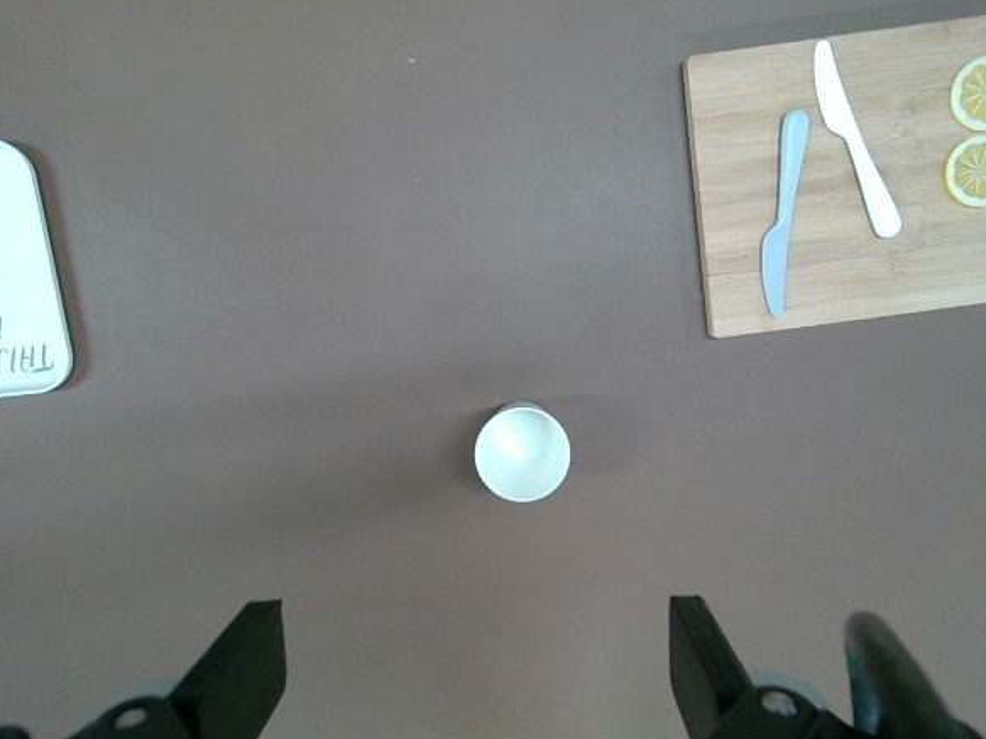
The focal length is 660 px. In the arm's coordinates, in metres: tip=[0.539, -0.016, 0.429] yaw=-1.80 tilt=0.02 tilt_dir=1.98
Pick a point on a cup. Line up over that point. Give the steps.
Cup: pixel (521, 447)
Spot straight below the gripper: (511, 374)
Gap right in the image: about 0.009 m
Gap up in the image: about -0.051 m
Image right, in the arm's axes = (cos(yaw), sin(yaw)) = (cos(-1.80), sin(-1.80)) = (-0.227, -0.974)
Image up, in the arm's axes = (-sin(yaw), cos(yaw)) = (0.974, -0.227)
Move = gap right * image right + gap up * image up = 0.009 * (-0.227, -0.974) + (-0.051) * (0.974, -0.227) = (-0.052, 0.003) m
Target = tip + move = (0.539, -0.016) + (-0.052, 0.003) = (0.487, -0.013) m
Length of the move = sqrt((-0.052)^2 + 0.003^2) = 0.052 m
Lined up before the move (within 0.02 m)? 0.052 >= 0.02, so no
